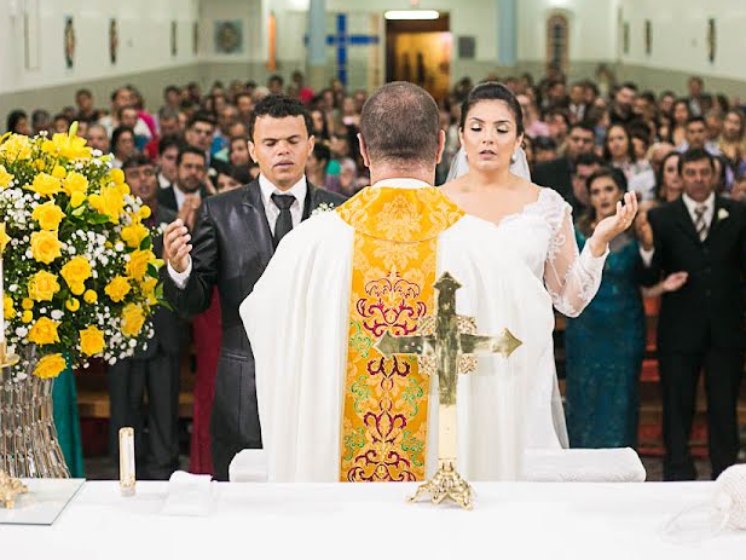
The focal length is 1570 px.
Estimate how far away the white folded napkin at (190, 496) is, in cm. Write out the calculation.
Edge pixels: (165, 493), (212, 493)
Real size: about 10.8 cm
Size in pixels = 212 - 165 = 47 px
Distance = focal length * real size / size in pixels = 1570 * 10.8 / 47 = 360.8 cm
